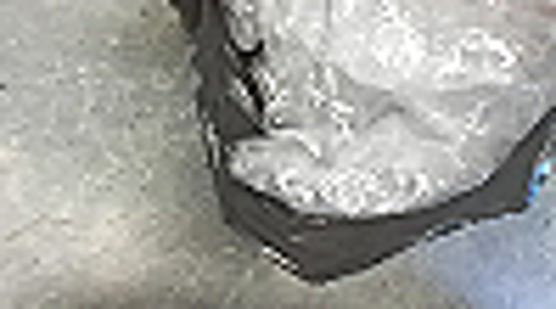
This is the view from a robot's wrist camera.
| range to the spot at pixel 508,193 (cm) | 27 |
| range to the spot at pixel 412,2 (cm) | 27 |
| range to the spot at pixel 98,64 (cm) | 45 |
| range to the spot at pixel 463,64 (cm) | 28 |
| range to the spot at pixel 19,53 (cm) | 43 |
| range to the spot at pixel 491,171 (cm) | 29 |
